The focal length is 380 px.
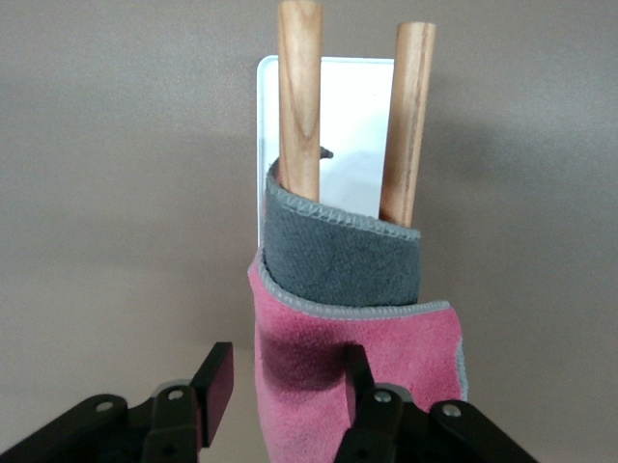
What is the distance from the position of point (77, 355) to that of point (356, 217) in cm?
29.8

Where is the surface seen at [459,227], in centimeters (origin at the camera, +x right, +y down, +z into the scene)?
(10.7, -0.6, 27.3)

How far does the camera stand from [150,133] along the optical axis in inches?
10.20

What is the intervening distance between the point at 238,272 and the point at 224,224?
0.129ft

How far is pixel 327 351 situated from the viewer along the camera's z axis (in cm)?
15.3

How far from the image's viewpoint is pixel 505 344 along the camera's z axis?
301mm

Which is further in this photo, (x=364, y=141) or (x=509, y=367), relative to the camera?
(x=509, y=367)

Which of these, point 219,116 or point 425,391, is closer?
point 425,391

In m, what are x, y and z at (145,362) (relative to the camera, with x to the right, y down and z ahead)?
(-0.142, 0.108, 0.316)

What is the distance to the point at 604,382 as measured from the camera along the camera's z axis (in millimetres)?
308

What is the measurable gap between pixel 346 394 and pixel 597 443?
1.042ft

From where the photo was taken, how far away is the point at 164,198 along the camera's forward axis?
27.3 centimetres

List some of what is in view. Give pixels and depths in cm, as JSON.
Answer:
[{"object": "cloth", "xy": [386, 337], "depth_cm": 16.9}]

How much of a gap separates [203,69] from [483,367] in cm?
31.3

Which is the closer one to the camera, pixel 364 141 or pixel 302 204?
pixel 302 204

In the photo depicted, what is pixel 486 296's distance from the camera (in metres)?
0.289

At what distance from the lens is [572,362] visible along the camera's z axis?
0.997 ft

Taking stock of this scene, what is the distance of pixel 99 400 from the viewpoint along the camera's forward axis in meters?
0.110
